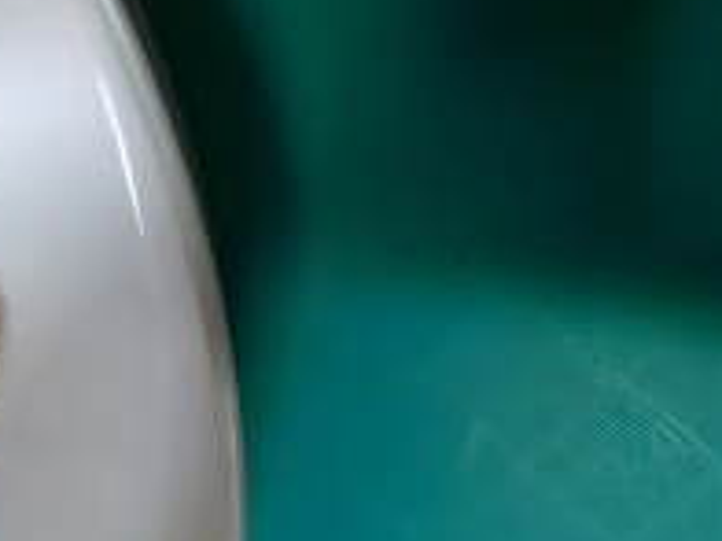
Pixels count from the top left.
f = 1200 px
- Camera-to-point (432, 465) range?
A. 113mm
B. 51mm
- A
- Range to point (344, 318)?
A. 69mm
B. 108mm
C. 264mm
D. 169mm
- B
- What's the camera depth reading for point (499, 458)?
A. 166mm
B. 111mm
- B
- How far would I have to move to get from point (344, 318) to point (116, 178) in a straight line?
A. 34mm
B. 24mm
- B
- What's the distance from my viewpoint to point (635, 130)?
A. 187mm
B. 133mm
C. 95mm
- C
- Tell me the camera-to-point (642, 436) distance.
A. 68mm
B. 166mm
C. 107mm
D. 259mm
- C
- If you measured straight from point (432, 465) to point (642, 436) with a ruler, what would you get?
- 19mm
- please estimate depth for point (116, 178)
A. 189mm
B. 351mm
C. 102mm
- C
